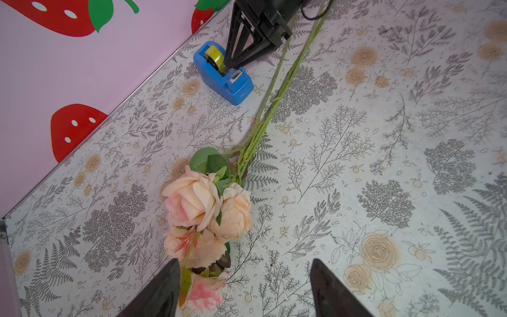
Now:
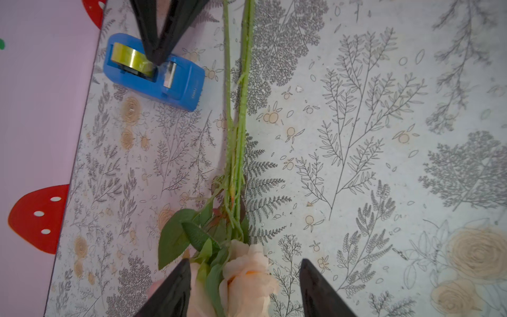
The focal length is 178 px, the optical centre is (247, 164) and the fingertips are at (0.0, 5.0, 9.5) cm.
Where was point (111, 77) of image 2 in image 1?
[196, 61]
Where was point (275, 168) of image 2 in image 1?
[275, 159]
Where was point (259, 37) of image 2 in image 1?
[294, 84]
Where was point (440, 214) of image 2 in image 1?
[363, 220]
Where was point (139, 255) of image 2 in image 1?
[144, 185]
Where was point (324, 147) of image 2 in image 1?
[310, 158]
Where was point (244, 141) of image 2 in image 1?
[262, 135]
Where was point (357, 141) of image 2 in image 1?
[330, 162]
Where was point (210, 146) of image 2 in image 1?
[238, 130]
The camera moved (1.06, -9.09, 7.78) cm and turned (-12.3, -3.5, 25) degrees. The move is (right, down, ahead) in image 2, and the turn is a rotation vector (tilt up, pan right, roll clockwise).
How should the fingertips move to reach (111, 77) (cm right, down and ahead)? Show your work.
Match in image 1: (196, 61)
Lens distortion: small, but non-square pixels can throw off triangulation
Depth ≈ 20.9 cm
Right of the camera ≈ -16.0 cm
Down from the camera ≈ -9.6 cm
Offset = (right, down, depth) - fingertips = (-16.0, -9.6, 20.9) - (0.0, 5.0, 9.5) = (-16.0, -14.6, 11.4) cm
Between the fingers? no
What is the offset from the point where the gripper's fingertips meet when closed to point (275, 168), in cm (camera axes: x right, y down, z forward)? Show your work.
Match in image 1: (275, 159)
Lens distortion: small
Corrected for the turn = (275, 159) rotated by (12.3, 3.5, -25) degrees = (274, 106)
Parallax in y = 106 - 168 = -62 px
Pixels from centre = 106 - 164 = -58 px
Depth = (focal length × move down - pixels from centre × move ahead) / parallax = (178 × (-9.09) - (-58) × 7.78) / (-62) = (-1618.02 - (-451.24)) / (-62) = -1166.78 / (-62) = 18.8 cm
Right of the camera = (x - centre x) × depth / focal length = (275 - 247) × 18.8 / 178 = 3.0 cm
Down from the camera = (y - centre y) × depth / focal length = (168 - 164) × 18.8 / 178 = 0.4 cm
Offset = (right, down, depth) - fingertips = (3.0, 0.4, 18.8) - (0.0, 5.0, 9.5) = (3.0, -4.6, 9.3) cm
Between the fingers? no
